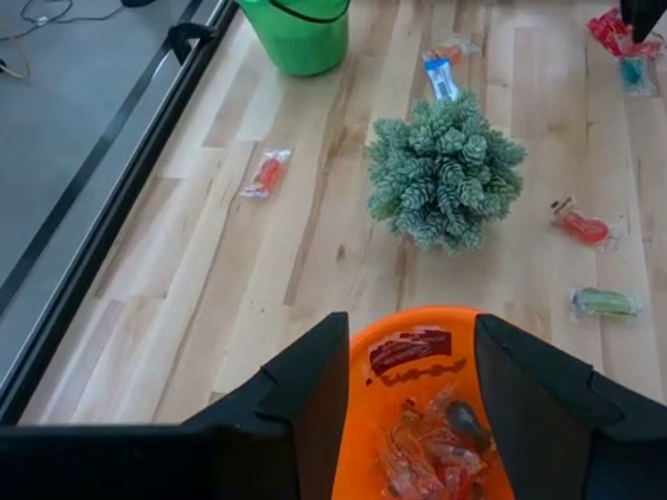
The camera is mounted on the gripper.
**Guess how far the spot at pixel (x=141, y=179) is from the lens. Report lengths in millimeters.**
593mm

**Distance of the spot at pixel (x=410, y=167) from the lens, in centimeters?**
37.3cm

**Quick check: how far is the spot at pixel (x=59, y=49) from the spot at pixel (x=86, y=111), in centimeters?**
58.4cm

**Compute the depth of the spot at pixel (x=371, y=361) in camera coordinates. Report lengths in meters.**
0.310m

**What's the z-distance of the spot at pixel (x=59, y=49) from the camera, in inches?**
96.4in

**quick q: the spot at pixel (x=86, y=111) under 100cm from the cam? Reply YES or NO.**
NO

